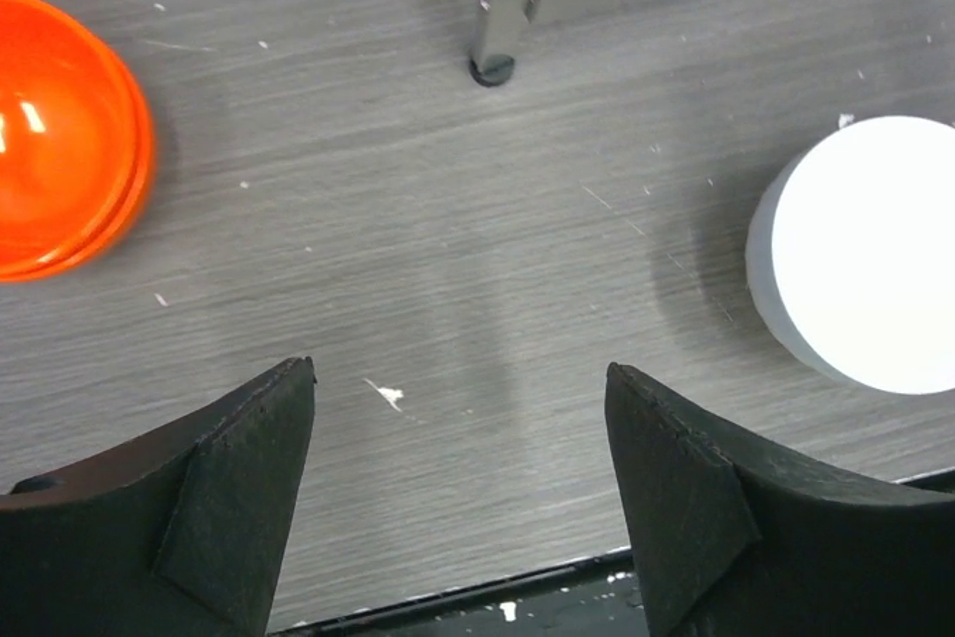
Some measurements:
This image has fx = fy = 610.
1. whats the distance gripper tips -> the white bowl at 892,245
approximately 213 millimeters
2. Is the glossy orange round bowl at 4,130 leftward or rightward of the gripper?
left
3. What's the approach-axis offset to the glossy orange round bowl at 4,130 from the fingertips?
approximately 136 millimeters
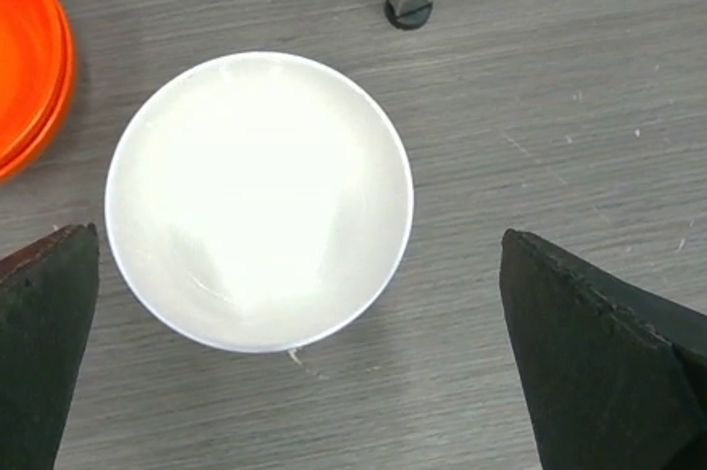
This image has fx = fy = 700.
4. whats the distance gripper tips -> the white bowl at 260,184
approximately 159 millimeters
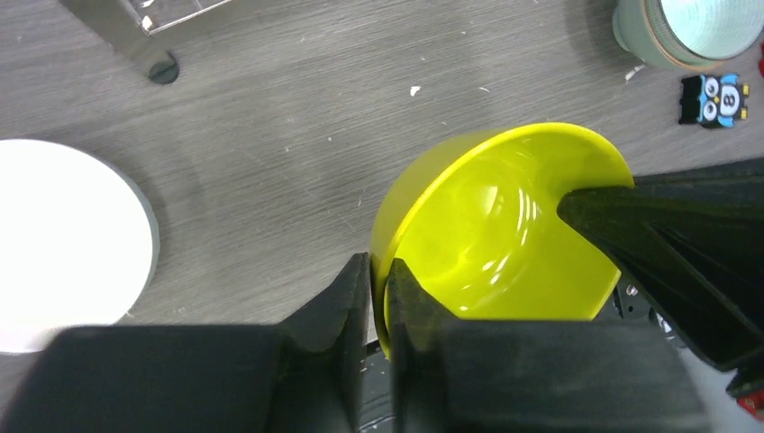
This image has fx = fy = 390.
5. whats the distance gripper tips -> the bowl at 500,261
approximately 73 millimeters
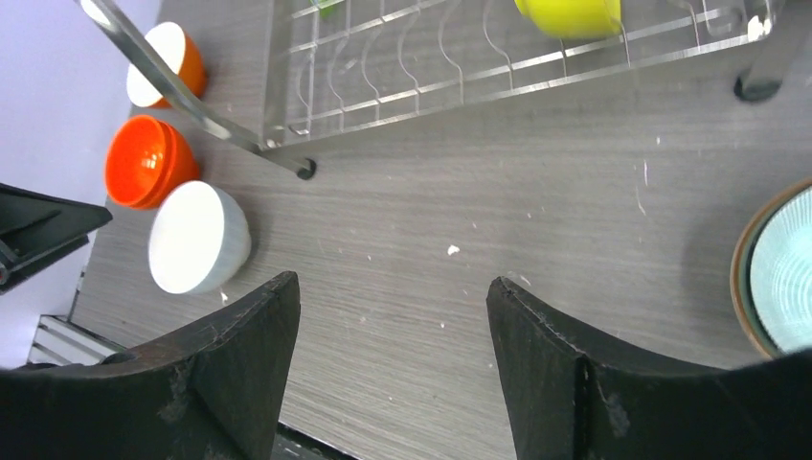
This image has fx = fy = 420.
6. whats the distance gripper tips -> the plain white bowl at 198,237
approximately 334 millimeters
